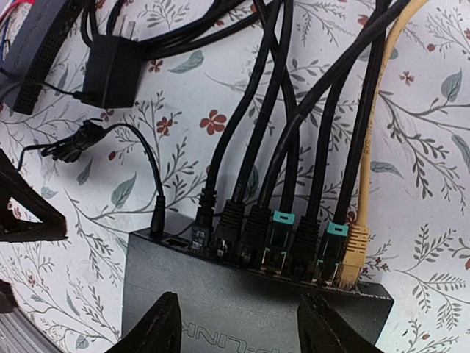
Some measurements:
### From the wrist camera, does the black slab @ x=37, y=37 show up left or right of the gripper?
left

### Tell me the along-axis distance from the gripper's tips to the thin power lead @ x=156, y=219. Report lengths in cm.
5.8

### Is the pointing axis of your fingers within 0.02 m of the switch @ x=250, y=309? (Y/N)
N

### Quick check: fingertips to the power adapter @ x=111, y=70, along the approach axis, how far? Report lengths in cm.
9.1

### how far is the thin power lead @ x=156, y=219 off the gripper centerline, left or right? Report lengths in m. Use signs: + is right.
-0.050

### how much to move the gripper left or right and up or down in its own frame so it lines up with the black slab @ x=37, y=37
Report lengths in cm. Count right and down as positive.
(-21.8, -14.4)

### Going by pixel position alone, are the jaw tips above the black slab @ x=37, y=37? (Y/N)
N

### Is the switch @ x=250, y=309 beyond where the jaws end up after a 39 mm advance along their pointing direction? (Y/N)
N

